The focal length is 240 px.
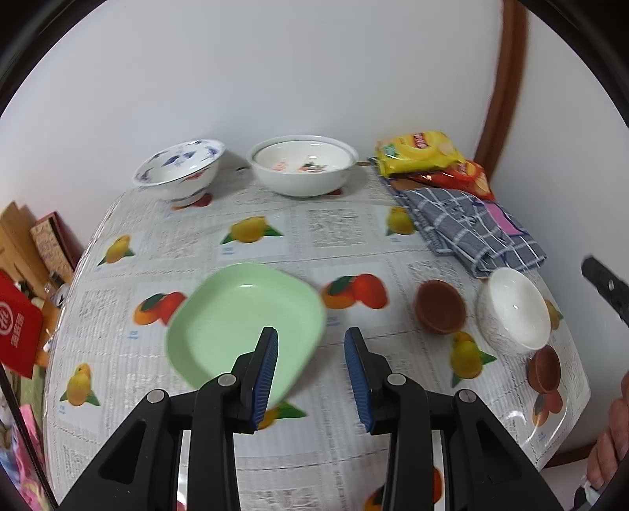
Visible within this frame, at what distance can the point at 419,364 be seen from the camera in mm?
231

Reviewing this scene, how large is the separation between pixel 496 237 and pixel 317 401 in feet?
1.310

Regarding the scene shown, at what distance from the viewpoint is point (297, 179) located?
34.5 cm

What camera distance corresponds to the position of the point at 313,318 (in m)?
0.221

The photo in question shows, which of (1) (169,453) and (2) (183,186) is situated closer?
(1) (169,453)

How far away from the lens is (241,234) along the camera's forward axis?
0.336 metres

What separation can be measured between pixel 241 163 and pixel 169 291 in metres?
0.343

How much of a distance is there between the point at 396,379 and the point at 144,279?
0.341m

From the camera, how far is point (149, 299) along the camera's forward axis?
0.267 metres

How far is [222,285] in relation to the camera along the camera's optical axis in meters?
0.260

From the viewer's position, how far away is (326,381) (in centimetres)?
22.1

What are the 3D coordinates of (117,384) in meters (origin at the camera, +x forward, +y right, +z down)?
(0.190, -0.225, 0.130)

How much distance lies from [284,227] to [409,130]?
415mm

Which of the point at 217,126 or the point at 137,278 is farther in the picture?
the point at 217,126

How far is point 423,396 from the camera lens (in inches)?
2.62

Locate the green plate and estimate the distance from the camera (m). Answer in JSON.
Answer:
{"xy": [243, 318], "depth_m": 0.249}

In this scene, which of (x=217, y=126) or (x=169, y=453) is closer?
(x=169, y=453)

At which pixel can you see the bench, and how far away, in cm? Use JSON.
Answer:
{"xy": [345, 232], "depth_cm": 35.7}

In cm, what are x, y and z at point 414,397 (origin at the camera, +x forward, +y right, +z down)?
(6.6, 3.4, 4.1)
